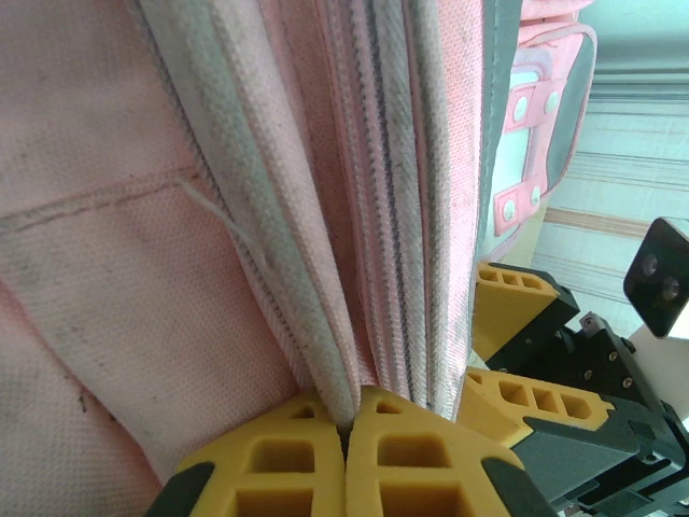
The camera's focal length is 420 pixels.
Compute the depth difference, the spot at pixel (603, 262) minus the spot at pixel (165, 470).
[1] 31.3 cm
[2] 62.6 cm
2

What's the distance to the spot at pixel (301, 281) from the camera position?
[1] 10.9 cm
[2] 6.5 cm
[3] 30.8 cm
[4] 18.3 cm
2

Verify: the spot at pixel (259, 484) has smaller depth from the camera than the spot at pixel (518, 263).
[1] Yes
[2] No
1

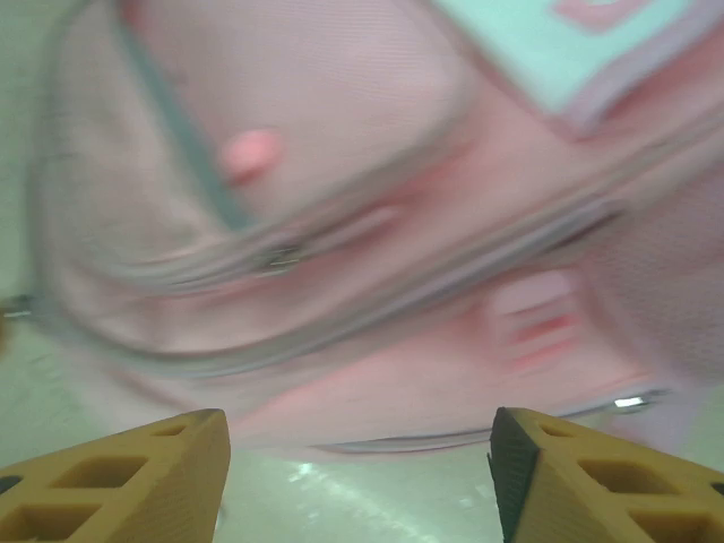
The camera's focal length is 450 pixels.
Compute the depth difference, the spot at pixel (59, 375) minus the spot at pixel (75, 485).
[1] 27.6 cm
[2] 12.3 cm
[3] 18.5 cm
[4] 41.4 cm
1

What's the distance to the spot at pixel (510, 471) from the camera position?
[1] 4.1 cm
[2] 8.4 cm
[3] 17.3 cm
2

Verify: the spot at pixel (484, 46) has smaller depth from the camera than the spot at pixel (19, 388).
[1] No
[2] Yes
2

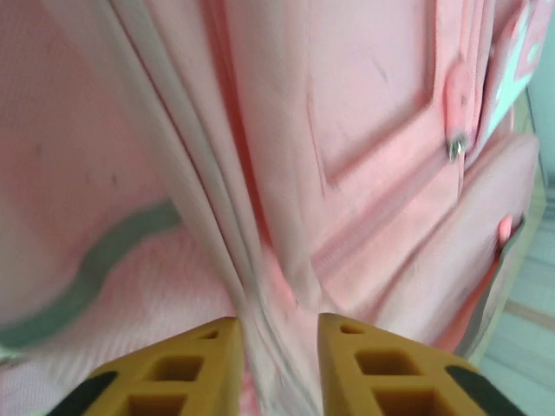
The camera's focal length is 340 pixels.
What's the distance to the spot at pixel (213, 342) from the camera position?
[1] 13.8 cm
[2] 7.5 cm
2

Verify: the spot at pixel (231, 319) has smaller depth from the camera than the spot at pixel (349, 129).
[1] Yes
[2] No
1

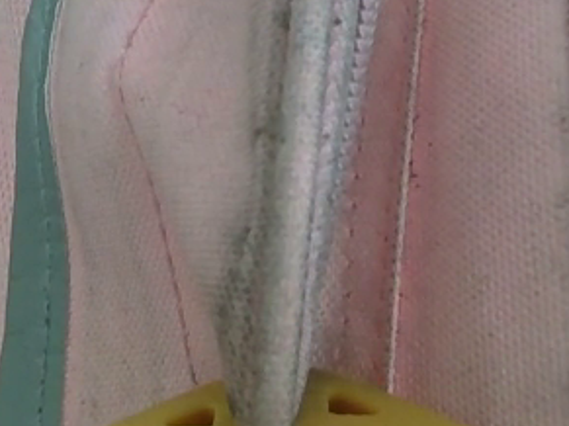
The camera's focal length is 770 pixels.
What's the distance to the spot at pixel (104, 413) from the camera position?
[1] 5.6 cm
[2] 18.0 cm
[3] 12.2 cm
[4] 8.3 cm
3

